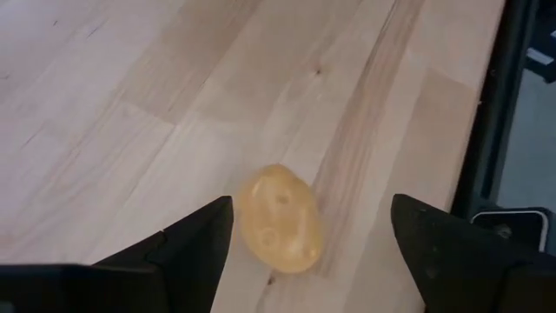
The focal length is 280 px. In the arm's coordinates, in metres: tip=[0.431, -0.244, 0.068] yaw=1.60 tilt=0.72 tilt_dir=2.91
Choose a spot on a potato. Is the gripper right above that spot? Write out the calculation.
Potato: pixel (278, 216)
Going straight down, the gripper lands at: (287, 219)
Error right in the picture ≈ -0.004 m
Error up in the picture ≈ 0.001 m
Picture right, in the arm's axes = (cos(yaw), sin(yaw)) = (cos(1.60), sin(1.60)) = (-0.029, 1.000)
Picture up, in the arm's axes = (-sin(yaw), cos(yaw)) = (-1.000, -0.029)
Move = error right × picture right + error up × picture up = -0.004 × (-0.029, 1.000) + 0.001 × (-1.000, -0.029) = (-0.001, -0.004) m
New position = tip + move = (0.431, -0.244) + (-0.001, -0.004) = (0.430, -0.248) m
Length of the move = √((-0.001)² + (-0.004)²) = 0.004 m
Lined up (within 0.02 m)? 0.004 < 0.02, so yes
